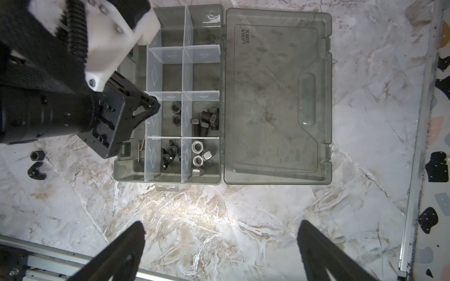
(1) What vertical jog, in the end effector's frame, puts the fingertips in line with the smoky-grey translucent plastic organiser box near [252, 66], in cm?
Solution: The gripper's vertical error to the smoky-grey translucent plastic organiser box near [252, 66], expressed in its own frame, is 6.7 centimeters up.
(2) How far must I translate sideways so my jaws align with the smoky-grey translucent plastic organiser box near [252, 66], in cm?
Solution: Roughly 6.5 centimeters to the right for the smoky-grey translucent plastic organiser box near [252, 66].
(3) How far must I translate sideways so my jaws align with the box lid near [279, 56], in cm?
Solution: Roughly 11.7 centimeters to the right for the box lid near [279, 56].
